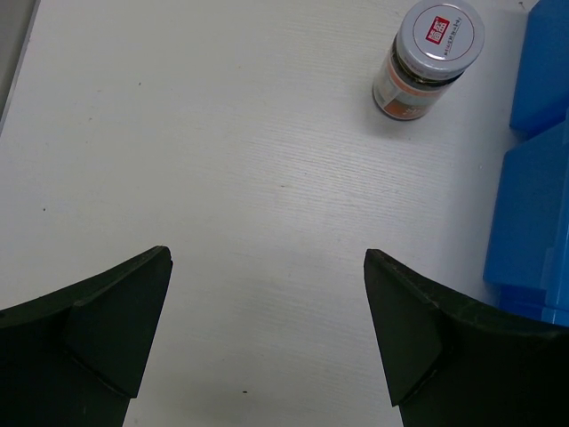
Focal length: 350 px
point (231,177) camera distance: 34.8 centimeters
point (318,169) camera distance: 34.5 centimeters
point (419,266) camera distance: 33.0 centimeters
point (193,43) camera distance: 36.6 centimeters
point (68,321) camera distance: 8.0 centimeters
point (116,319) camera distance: 10.3 centimeters
